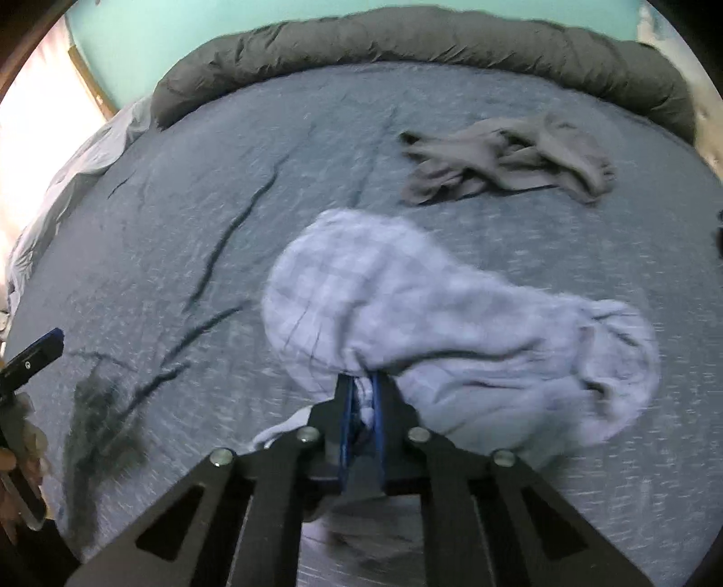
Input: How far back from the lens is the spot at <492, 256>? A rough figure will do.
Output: 17 cm
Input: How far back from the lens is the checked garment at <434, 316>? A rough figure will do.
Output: 11 cm
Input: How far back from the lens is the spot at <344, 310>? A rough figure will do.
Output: 11 cm
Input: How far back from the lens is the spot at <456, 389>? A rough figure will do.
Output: 11 cm
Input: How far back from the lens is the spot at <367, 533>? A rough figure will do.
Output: 9 cm
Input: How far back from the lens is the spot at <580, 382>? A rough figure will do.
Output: 10 cm
